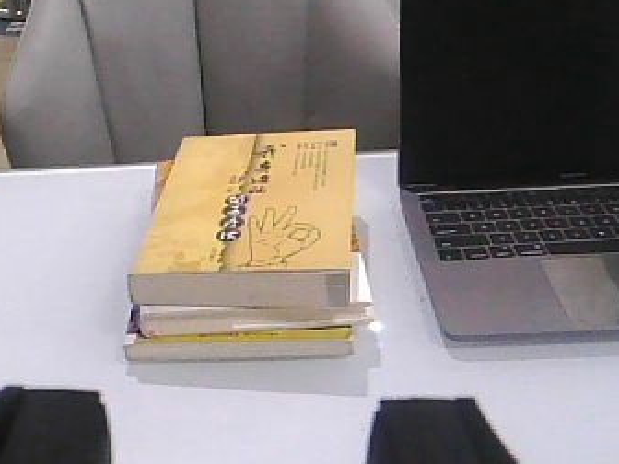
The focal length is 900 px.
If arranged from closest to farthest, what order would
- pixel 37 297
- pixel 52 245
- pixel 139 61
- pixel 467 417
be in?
1. pixel 467 417
2. pixel 37 297
3. pixel 52 245
4. pixel 139 61

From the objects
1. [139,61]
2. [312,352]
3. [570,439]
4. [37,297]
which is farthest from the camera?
[139,61]

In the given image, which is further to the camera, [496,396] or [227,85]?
[227,85]

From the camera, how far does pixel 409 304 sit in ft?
2.15

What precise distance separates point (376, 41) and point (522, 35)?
0.32 meters

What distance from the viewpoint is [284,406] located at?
565mm

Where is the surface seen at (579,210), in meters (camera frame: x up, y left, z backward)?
(0.017, -0.216, -0.748)

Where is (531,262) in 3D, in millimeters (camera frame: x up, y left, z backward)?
(-23, -164, -685)

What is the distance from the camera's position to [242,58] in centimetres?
111.4

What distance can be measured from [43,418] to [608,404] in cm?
51.3

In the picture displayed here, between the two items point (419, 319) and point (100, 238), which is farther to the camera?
point (100, 238)

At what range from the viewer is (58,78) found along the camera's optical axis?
101.0 cm

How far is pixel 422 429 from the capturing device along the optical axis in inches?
4.13

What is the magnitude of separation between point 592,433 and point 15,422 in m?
0.49

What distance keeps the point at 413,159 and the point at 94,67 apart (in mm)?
462

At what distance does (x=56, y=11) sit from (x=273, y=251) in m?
0.57

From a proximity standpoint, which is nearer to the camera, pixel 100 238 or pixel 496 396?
pixel 496 396

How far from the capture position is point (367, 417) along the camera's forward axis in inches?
21.88

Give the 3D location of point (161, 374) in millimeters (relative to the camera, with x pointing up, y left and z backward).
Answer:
(-95, 98, -591)

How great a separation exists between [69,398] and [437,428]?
44 mm

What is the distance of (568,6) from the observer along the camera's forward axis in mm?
743

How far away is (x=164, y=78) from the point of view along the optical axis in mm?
1102

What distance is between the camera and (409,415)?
0.355ft
